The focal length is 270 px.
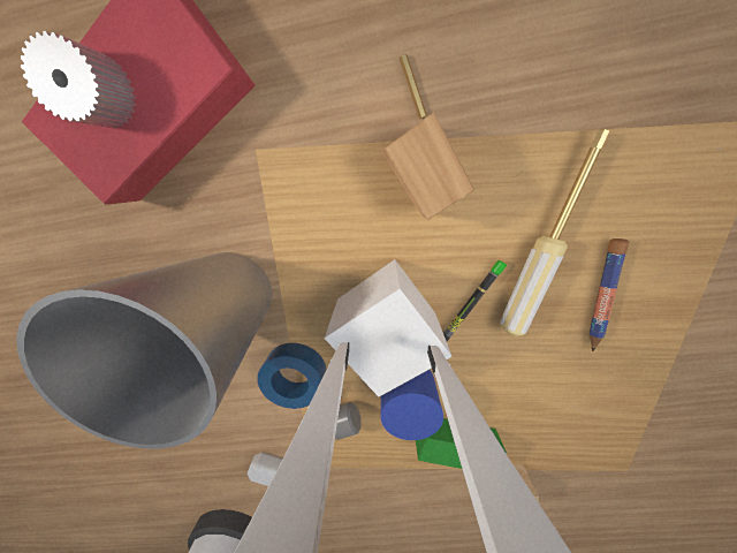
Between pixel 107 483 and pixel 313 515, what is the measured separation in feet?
1.388

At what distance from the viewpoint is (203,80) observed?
0.144m

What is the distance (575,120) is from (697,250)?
0.133m

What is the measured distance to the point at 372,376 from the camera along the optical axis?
17.4cm

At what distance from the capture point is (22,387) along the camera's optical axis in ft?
0.879

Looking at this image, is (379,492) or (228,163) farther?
(379,492)

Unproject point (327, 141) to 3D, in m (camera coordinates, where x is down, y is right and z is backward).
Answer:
(-0.089, -0.027, -0.177)

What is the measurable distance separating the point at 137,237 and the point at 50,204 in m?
0.065

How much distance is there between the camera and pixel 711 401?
23.7cm

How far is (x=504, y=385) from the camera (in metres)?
0.240

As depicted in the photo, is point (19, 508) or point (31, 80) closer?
point (31, 80)

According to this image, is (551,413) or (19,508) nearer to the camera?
(551,413)

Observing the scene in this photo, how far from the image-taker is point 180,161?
7.32 inches

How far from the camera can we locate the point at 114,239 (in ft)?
0.683

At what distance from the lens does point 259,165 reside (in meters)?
0.184

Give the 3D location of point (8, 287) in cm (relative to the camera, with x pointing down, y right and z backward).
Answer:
(0.9, -30.4, -22.8)

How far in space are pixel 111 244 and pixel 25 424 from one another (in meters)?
0.257

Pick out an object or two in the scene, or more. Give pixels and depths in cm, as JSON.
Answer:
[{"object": "cylinder", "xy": [412, 408], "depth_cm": 20.5}, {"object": "block", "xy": [386, 330], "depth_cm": 16.1}, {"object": "pencil", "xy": [475, 298], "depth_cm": 20.5}, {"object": "charger", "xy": [348, 421], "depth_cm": 23.2}, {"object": "cup", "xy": [138, 356], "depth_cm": 16.7}, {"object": "screwdriver", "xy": [546, 256], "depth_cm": 17.9}]
